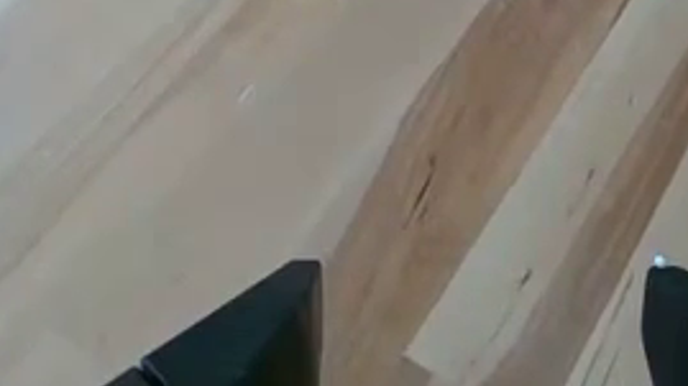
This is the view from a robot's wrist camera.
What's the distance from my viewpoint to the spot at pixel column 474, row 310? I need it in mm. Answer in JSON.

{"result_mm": 251}

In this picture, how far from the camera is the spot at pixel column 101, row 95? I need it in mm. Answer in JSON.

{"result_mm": 283}

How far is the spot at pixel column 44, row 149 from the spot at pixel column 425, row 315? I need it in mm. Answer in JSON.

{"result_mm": 132}

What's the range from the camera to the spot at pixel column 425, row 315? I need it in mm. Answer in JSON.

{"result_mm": 250}

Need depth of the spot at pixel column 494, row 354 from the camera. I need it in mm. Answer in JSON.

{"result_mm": 245}

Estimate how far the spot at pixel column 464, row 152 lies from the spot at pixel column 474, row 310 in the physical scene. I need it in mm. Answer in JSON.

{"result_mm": 55}

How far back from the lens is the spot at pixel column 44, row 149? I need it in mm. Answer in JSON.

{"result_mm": 273}

